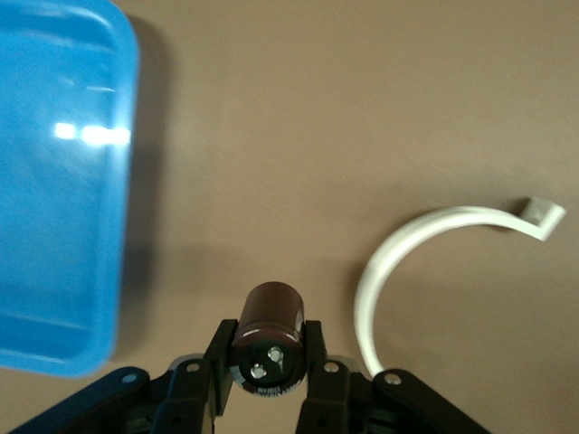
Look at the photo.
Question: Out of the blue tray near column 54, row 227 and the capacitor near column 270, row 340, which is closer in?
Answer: The capacitor is the nearer one.

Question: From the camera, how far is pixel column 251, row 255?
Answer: Estimated at 26.4 cm.

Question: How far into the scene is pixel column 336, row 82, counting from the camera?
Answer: About 24.4 cm.

